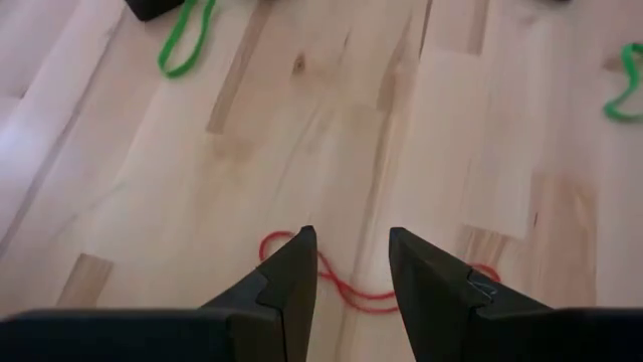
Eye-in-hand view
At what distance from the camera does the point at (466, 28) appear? ~0.245 m
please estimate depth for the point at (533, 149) ~0.218 m
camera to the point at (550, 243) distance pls ~0.200 m
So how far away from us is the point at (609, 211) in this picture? ~0.206 m
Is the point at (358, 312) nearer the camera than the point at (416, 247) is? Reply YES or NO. NO
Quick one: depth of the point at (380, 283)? ~0.192 m
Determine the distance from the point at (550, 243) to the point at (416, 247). ~0.161 m
